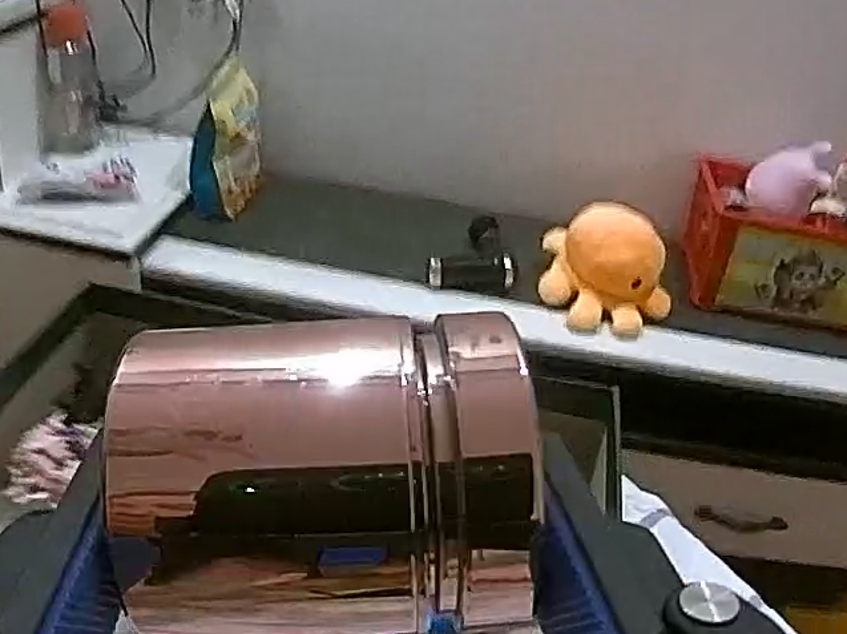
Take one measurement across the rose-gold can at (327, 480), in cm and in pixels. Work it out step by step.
True span ≈ 5.1 cm
Edge pixels: (105, 492), (540, 470)
Apparent span = √((540 − 105)² + (492 − 470)²) = 436 px
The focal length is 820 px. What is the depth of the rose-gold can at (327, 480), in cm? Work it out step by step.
Depth = focal length × true span ÷ apparent span = 820 × 5.1 ÷ 436 = 9.6 cm
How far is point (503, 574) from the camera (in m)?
0.090
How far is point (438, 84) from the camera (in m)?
1.276
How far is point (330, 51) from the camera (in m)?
1.297
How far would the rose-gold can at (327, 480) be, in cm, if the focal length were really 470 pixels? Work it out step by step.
Depth = focal length × true span ÷ apparent span = 470 × 5.1 ÷ 436 = 5.5 cm
